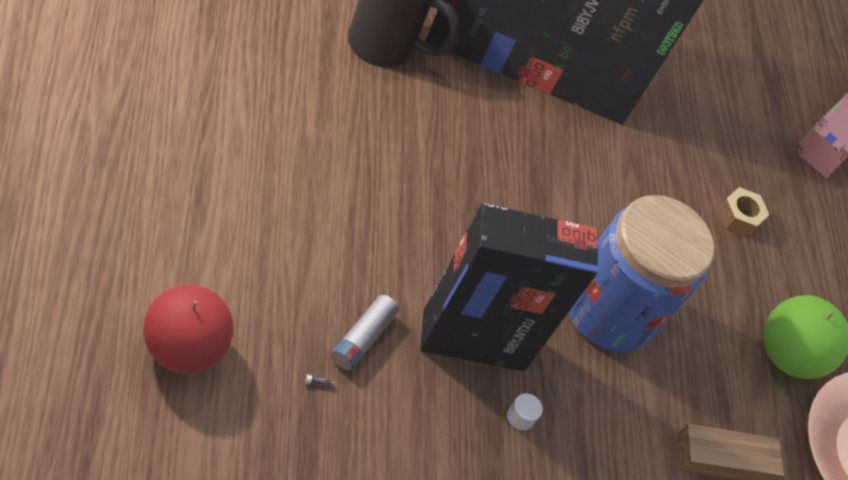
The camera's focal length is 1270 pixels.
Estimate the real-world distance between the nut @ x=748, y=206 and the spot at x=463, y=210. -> ~0.291 m
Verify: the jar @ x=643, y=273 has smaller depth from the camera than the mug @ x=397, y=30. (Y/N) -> Y
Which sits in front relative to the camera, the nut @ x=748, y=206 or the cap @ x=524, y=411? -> The cap
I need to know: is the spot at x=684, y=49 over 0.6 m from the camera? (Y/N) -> Y
